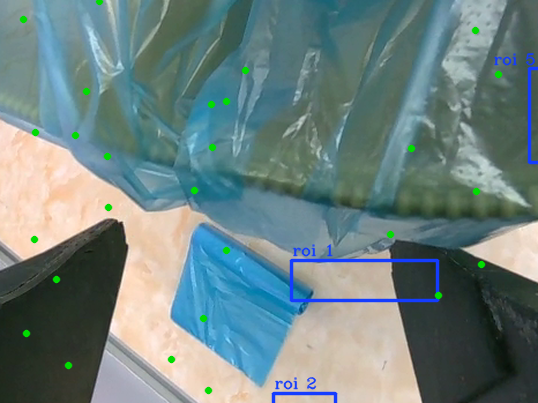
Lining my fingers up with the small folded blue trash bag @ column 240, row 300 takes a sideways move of 11 millimetres to the left.
